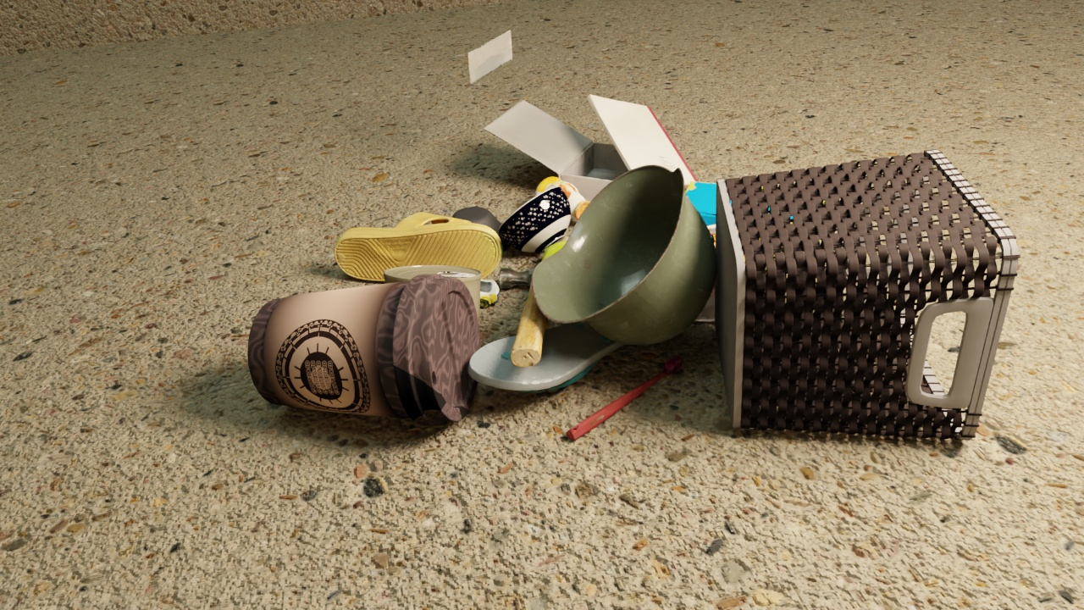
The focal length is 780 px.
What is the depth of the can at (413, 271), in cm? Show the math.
Edge pixels: (385, 270), (479, 305)
Physical size ~ 13.3 cm
Size in the image = sqrt((479 - 385)**2 + (305 - 270)**2) = 100 px
Depth = focal length * physical size / size in the image = 780 * 13.3 / 100 = 103.7 cm
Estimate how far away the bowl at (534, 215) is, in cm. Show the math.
Edge pixels: (503, 245), (567, 196)
Physical size ~ 12.5 cm
Size in the image = sqrt((567 - 503)**2 + (245 - 196)**2) = 81 px
Depth = focal length * physical size / size in the image = 780 * 12.5 / 81 = 120.4 cm
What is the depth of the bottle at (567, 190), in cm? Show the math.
Edge pixels: (542, 180), (584, 210)
Physical size ~ 8.7 cm
Size in the image = sqrt((584 - 542)**2 + (210 - 180)**2) = 52 px
Depth = focal length * physical size / size in the image = 780 * 8.7 / 52 = 130.5 cm
